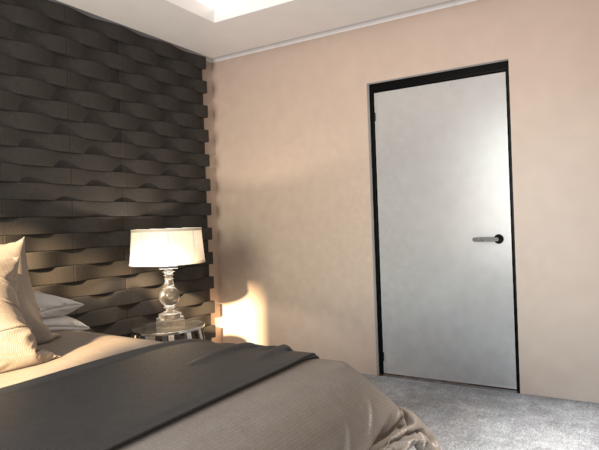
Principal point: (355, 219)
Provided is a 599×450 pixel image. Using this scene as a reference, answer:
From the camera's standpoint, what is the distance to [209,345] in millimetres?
2126

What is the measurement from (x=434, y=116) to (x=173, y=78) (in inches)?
78.7

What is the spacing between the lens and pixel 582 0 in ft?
9.88

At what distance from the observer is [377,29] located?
144 inches

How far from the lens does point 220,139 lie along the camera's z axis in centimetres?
437

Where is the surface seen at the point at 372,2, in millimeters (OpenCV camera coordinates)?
(105, -1386, 3280)

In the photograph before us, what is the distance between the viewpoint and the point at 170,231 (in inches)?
123

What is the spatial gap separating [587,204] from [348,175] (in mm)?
1619

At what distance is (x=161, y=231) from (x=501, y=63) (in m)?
2.36

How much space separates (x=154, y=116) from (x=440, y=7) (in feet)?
7.08

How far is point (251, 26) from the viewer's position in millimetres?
3621

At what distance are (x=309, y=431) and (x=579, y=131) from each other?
2387mm

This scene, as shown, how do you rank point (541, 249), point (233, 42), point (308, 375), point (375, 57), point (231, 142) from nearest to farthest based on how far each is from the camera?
point (308, 375) < point (541, 249) < point (375, 57) < point (233, 42) < point (231, 142)

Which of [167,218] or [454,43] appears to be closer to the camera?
[454,43]

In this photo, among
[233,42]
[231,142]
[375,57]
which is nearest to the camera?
[375,57]

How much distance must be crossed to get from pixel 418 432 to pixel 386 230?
1844mm

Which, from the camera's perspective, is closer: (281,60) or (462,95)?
(462,95)

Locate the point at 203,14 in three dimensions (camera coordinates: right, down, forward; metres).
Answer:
(-1.02, -1.37, 3.44)

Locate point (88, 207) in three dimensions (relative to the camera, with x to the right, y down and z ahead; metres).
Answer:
(-1.70, -0.08, 3.28)

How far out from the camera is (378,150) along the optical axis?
3.72 m

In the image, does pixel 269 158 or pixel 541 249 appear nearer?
pixel 541 249

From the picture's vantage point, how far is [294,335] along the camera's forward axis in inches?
159

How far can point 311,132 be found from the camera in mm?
3929
